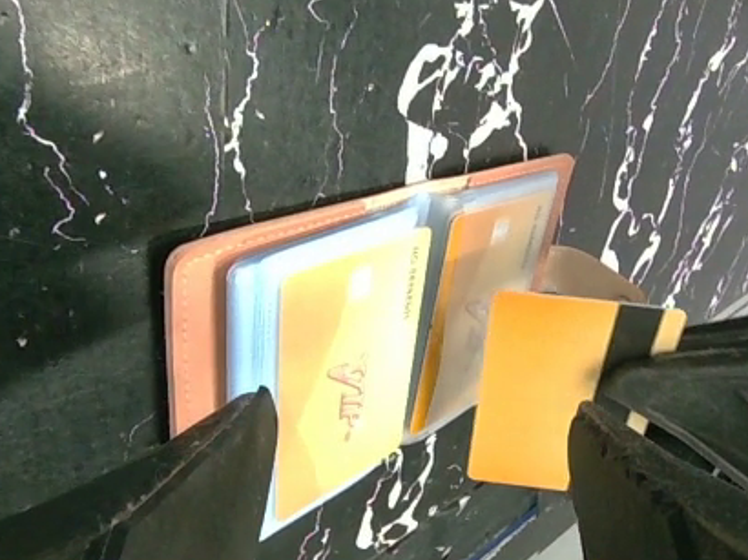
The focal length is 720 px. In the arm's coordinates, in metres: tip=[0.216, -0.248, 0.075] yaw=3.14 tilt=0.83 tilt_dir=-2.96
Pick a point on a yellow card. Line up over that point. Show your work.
Yellow card: at (349, 309)
Going straight down, the gripper lands at: (278, 305)
Gap right in the picture ≈ 0.021 m
Gap up in the picture ≈ -0.015 m
Picture right, in the arm's axes = (cos(yaw), sin(yaw)) = (cos(3.14), sin(3.14)) = (-1.000, 0.002)
Picture up, in the arm's axes = (-sin(yaw), cos(yaw)) = (-0.002, -1.000)
Move = gap right × picture right + gap up × picture up = 0.021 × (-1.000, 0.002) + (-0.015) × (-0.002, -1.000) = (-0.021, 0.015) m
New position = tip + move = (0.216, -0.248) + (-0.021, 0.015) = (0.195, -0.233) m
Distance to move = √((-0.021)² + 0.015²) = 0.026 m
Already lined up (within 0.02 m)? 0.026 ≥ 0.02, so no
